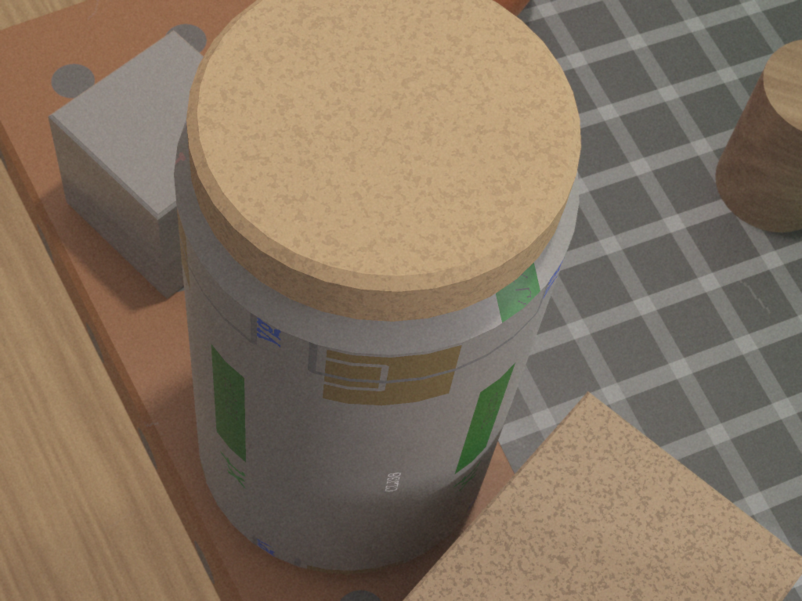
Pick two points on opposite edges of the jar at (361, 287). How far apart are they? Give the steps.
Real span ≈ 7.4 cm
Opposite edges: (184, 287), (554, 287)
Span in the image = 554 - 184 = 370 px
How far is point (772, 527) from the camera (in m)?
0.396
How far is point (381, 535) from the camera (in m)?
0.351
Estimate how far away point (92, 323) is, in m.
0.414
